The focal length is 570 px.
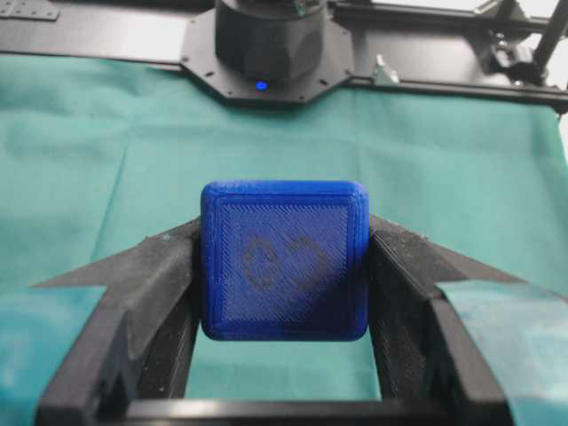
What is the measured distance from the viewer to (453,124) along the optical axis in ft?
2.044

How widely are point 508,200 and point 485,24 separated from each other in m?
0.317

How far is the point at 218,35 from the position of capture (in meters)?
0.623

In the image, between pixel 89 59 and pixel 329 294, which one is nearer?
pixel 329 294

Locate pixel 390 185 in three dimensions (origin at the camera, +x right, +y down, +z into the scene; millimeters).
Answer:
(114, -24, 559)

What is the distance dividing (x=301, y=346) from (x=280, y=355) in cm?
1.8

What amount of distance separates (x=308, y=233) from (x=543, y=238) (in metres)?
0.471

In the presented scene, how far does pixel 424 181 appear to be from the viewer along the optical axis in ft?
1.858

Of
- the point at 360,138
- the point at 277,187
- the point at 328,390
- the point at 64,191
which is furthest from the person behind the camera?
the point at 360,138

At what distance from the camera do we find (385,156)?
58.4 centimetres

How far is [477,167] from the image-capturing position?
1.921ft

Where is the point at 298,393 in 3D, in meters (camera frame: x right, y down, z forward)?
(0.018, 0.136, 0.417)

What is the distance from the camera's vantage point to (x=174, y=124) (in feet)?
1.936

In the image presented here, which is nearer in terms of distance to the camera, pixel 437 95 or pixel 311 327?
pixel 311 327

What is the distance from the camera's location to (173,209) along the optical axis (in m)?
0.519

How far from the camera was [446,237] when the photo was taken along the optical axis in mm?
523

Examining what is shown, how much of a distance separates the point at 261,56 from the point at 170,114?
0.375 ft

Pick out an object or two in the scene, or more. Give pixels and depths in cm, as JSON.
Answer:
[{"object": "blue block", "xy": [285, 260], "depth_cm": 13.1}]
